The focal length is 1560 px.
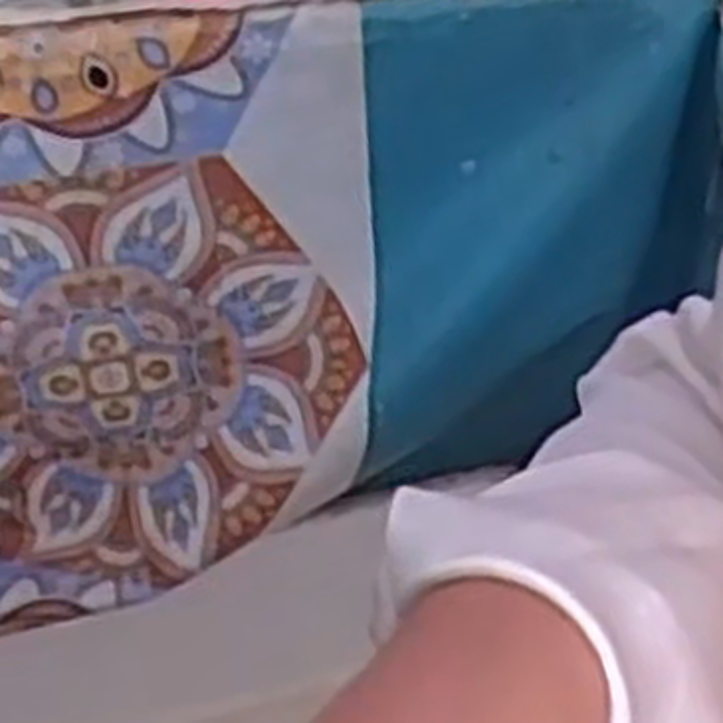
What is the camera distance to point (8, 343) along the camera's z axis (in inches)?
35.34

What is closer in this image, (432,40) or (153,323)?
(432,40)

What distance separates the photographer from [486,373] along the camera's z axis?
0.940 meters

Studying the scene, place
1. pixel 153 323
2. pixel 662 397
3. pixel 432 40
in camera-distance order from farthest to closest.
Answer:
pixel 153 323, pixel 432 40, pixel 662 397

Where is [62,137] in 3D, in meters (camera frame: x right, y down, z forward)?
(-0.157, -0.118, 0.825)

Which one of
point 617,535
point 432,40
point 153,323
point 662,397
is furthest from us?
point 153,323

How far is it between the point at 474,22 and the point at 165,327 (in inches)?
10.02

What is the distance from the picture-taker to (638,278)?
0.922 m

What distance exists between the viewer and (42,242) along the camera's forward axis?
2.824 feet

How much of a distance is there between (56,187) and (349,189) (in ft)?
0.531

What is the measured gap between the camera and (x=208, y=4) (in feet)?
2.693

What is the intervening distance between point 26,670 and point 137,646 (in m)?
0.072

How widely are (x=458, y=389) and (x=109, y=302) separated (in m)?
0.215

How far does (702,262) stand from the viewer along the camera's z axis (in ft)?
3.021

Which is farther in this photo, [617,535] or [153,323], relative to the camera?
[153,323]

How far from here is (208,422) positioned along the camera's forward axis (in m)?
0.954

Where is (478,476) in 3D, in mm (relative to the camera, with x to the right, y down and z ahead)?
(81, 80, 1088)

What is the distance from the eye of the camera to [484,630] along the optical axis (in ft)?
0.892

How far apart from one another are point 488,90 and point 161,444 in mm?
297

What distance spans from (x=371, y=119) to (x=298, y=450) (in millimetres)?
204

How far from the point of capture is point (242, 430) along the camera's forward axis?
939 millimetres

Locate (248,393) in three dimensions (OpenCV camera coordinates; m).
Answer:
(-0.067, 0.019, 0.943)

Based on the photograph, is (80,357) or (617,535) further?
(80,357)
